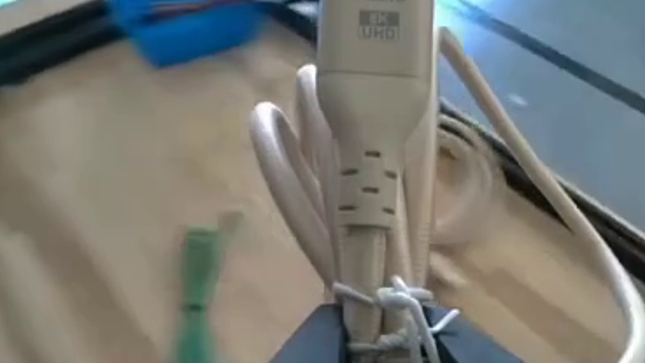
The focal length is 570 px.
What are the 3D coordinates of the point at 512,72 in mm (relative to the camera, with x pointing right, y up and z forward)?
(667, 377, 2011)

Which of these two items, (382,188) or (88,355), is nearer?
(382,188)

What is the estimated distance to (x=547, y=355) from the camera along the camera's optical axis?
1.280ft

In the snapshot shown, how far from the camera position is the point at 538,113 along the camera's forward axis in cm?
186.1

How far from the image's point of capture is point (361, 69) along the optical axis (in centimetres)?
9.7

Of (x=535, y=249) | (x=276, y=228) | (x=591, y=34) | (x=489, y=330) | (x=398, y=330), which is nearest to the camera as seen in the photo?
(x=398, y=330)

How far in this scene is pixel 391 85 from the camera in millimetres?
96

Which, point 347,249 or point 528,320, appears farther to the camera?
point 528,320

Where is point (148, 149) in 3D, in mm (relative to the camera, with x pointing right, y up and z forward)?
(-174, 30, 576)

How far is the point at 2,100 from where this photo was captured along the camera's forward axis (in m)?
0.65

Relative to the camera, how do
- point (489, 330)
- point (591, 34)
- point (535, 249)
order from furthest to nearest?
point (591, 34)
point (535, 249)
point (489, 330)

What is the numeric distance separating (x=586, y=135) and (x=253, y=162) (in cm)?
152.3

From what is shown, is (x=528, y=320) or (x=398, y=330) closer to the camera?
(x=398, y=330)

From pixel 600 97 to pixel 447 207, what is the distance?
5.470 feet

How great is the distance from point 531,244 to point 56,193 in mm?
432

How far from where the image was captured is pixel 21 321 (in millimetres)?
446

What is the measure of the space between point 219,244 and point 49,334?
0.15 meters

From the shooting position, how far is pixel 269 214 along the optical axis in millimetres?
505

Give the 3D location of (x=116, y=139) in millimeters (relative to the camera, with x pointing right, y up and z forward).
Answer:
(-210, 42, 590)

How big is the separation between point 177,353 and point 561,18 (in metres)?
2.20

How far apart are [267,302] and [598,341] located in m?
0.25

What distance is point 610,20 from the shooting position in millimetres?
2177

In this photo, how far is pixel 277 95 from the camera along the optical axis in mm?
621
